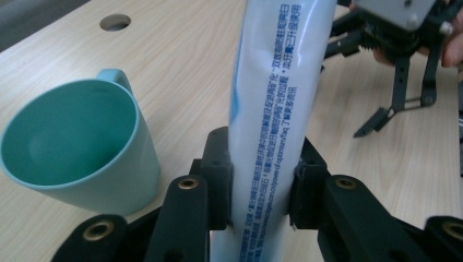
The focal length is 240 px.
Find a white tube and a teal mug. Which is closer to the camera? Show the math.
White tube: at (286, 25), depth: about 6.3 cm
Teal mug: at (78, 147), depth: about 20.8 cm
Comparison: 6.3 < 20.8
Closer to the camera: white tube
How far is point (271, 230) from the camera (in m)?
0.09
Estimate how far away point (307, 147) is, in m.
0.09
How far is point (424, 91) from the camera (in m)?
0.21
